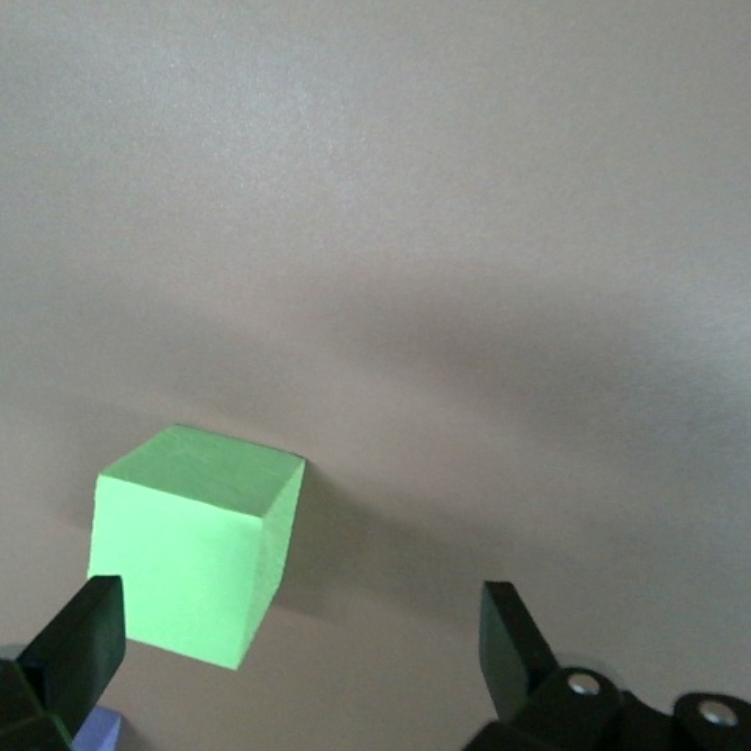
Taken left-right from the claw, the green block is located 3.8 cm left.
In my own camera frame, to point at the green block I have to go up.
